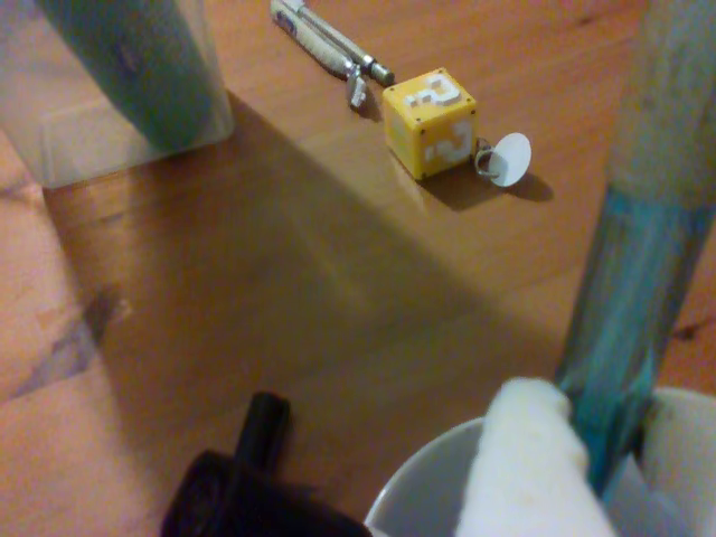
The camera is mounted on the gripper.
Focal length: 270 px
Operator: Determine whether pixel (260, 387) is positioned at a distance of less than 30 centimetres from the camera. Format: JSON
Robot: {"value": true}
